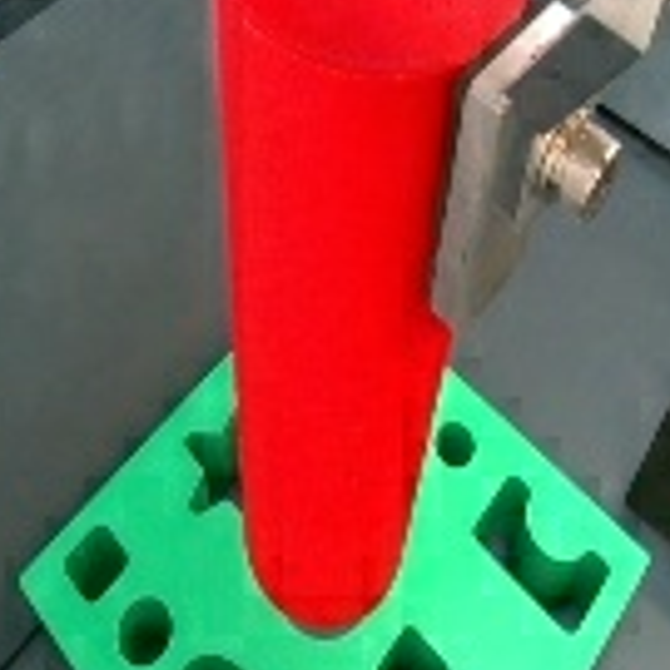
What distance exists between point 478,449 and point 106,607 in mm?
204

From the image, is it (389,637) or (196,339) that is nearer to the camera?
(389,637)

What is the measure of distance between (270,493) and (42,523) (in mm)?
275

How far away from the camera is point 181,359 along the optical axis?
471 mm

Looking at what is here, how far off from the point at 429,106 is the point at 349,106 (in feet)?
0.040

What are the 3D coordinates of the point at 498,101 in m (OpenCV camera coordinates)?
(0.023, -0.024, 0.108)

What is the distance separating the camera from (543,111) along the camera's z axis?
10.8cm

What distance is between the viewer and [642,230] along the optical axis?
0.575m

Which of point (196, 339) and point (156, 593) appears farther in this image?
point (196, 339)

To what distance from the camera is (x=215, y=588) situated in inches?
15.21

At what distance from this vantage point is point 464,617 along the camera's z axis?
0.384 meters

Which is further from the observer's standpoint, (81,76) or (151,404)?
(151,404)

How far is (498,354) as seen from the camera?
0.519 metres

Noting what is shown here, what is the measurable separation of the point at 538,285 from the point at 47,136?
33.2 cm

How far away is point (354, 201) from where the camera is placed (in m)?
0.127

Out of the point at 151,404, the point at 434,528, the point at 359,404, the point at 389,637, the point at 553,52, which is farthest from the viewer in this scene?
the point at 151,404

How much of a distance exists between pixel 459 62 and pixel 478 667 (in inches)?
11.85

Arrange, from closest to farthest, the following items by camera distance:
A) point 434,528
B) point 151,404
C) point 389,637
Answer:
1. point 389,637
2. point 434,528
3. point 151,404

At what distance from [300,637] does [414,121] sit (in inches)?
11.50

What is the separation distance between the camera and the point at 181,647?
0.372m

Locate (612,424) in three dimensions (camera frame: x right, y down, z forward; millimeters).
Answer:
(175, 42, 497)

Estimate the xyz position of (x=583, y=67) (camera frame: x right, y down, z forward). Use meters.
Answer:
(0.034, -0.028, 0.107)

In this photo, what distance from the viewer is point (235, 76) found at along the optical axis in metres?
0.128
